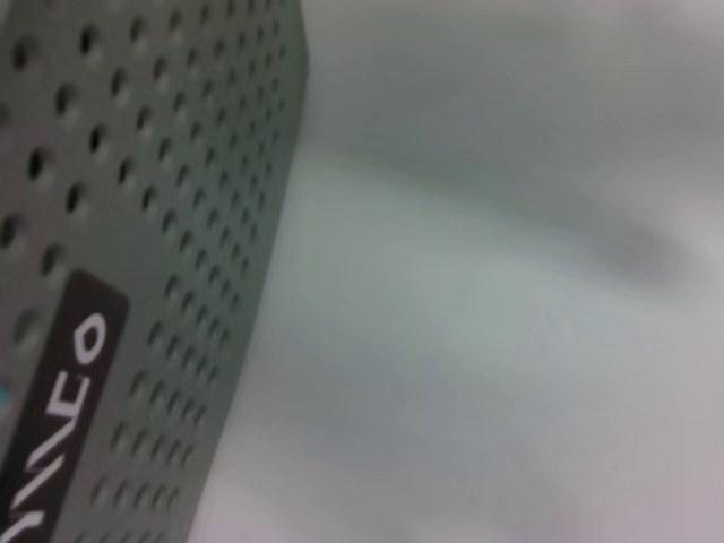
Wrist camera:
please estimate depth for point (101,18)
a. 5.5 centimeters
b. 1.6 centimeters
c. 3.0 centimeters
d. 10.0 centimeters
d.
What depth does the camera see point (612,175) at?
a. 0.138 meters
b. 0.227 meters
b.
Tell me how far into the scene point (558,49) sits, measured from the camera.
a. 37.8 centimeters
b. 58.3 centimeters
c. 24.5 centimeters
c.
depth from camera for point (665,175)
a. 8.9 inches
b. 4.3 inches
a.
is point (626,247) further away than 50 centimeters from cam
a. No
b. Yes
a.
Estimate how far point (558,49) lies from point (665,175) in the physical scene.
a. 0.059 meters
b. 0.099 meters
a.
